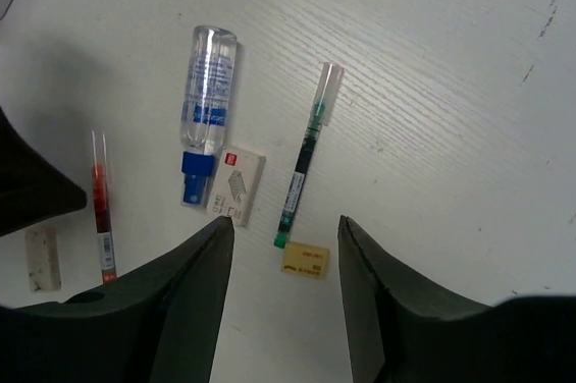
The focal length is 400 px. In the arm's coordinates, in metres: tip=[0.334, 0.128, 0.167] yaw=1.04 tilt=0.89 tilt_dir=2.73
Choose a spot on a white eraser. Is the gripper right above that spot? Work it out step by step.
White eraser: pixel (239, 170)
Going straight down, the gripper lands at: (323, 202)
Gap right in the image ≈ -0.061 m
Gap up in the image ≈ 0.022 m
Image right, in the arm's axes = (cos(yaw), sin(yaw)) = (cos(1.04), sin(1.04)) = (0.506, 0.862)
Image up, in the arm's axes = (-sin(yaw), cos(yaw)) = (-0.862, 0.506)
Move = gap right × image right + gap up × image up = -0.061 × (0.506, 0.862) + 0.022 × (-0.862, 0.506) = (-0.050, -0.041) m
Target = tip + move = (0.334, 0.128) + (-0.050, -0.041) = (0.284, 0.087) m
Length of the move = √((-0.050)² + (-0.041)²) = 0.065 m
Lined up (within 0.02 m)? 0.065 ≥ 0.02, so no
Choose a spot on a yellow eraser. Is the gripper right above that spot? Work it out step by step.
Yellow eraser: pixel (307, 261)
Going straight down, the gripper lands at: (323, 202)
Gap right in the image ≈ -0.011 m
Gap up in the image ≈ -0.043 m
Image right, in the arm's axes = (cos(yaw), sin(yaw)) = (cos(1.04), sin(1.04)) = (0.506, 0.862)
Image up, in the arm's axes = (-sin(yaw), cos(yaw)) = (-0.862, 0.506)
Move = gap right × image right + gap up × image up = -0.011 × (0.506, 0.862) + (-0.043) × (-0.862, 0.506) = (0.031, -0.031) m
Target = tip + move = (0.334, 0.128) + (0.031, -0.031) = (0.365, 0.097) m
Length of the move = √(0.031² + (-0.031)²) = 0.044 m
Lined up (within 0.02 m)? 0.044 ≥ 0.02, so no
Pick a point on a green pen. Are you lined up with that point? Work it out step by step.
Green pen: pixel (332, 72)
Going straight down, the gripper lands at: (323, 202)
Gap right in the image ≈ 0.007 m
Gap up in the image ≈ 0.095 m
Image right, in the arm's axes = (cos(yaw), sin(yaw)) = (cos(1.04), sin(1.04)) = (0.506, 0.862)
Image up, in the arm's axes = (-sin(yaw), cos(yaw)) = (-0.862, 0.506)
Move = gap right × image right + gap up × image up = 0.007 × (0.506, 0.862) + 0.095 × (-0.862, 0.506) = (-0.078, 0.054) m
Target = tip + move = (0.334, 0.128) + (-0.078, 0.054) = (0.256, 0.182) m
Length of the move = √((-0.078)² + 0.054²) = 0.095 m
Lined up (within 0.02 m)? 0.095 ≥ 0.02, so no
